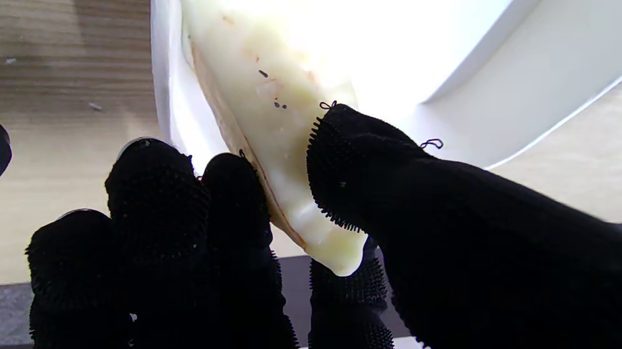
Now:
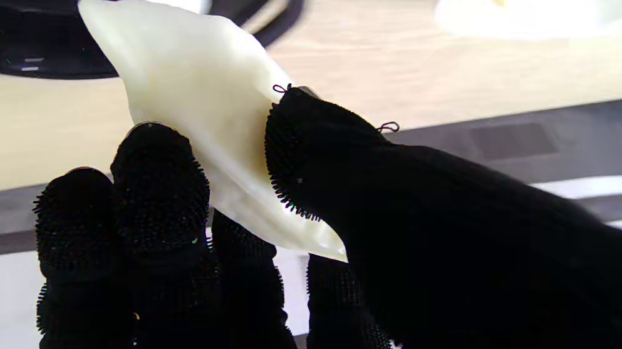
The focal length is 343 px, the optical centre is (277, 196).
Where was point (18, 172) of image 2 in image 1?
out of view
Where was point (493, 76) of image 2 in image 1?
hidden
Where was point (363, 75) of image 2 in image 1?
hidden
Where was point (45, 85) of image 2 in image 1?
out of view
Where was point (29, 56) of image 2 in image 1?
out of view
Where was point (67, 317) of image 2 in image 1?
on the gripper
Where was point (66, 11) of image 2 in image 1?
out of view
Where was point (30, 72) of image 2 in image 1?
out of view
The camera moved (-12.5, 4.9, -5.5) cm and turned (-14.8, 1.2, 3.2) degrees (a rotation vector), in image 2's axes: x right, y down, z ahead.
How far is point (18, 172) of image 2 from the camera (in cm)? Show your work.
Match in image 1: out of view, so can't triangulate
Estimated depth ≈ 34.4 cm
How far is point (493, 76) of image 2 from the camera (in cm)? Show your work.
Match in image 1: hidden, so can't triangulate
Estimated depth ≈ 37.3 cm
